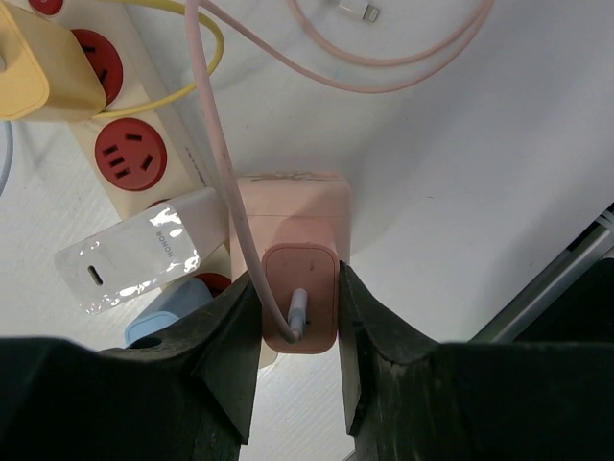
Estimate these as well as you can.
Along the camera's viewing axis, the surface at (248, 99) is 21.2 centimeters out.
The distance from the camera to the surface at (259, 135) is 21.7 centimeters.
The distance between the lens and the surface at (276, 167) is 22.1 centimeters.
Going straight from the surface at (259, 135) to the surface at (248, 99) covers 2.1 centimeters.
